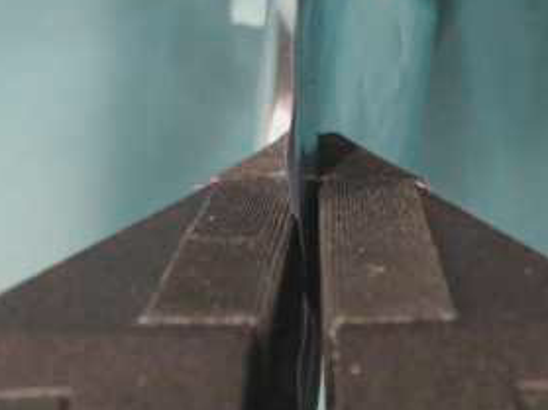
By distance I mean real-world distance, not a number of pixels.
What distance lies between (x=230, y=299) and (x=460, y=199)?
220mm

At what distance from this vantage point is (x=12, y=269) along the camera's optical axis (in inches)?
12.49

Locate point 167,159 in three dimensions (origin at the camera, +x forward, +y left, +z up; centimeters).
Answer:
(30.8, 2.5, 1.1)

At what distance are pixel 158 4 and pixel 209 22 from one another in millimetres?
12

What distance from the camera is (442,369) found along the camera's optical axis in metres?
0.084

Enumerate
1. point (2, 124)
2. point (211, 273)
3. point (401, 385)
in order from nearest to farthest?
point (401, 385), point (211, 273), point (2, 124)

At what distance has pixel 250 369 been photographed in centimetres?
9.3

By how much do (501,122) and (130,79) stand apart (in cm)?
8.9

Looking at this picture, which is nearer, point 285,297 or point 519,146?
point 285,297

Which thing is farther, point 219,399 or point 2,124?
point 2,124

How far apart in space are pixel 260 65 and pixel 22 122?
0.058m

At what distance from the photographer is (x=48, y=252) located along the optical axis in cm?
31.6

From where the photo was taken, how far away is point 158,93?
301 mm

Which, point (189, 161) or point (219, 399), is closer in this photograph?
point (219, 399)

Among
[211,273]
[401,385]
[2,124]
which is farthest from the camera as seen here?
[2,124]

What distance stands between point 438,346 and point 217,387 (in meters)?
0.015

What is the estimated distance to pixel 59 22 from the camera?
0.294 metres

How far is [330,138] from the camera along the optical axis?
0.149 m

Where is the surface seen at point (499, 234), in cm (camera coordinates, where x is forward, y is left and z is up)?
(11.1, -2.0, -0.3)

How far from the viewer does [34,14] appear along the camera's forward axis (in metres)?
0.293

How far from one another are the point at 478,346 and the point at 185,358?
0.020 meters

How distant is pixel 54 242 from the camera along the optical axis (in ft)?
1.033

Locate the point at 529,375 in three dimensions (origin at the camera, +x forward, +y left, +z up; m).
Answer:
(0.082, -0.016, -0.011)
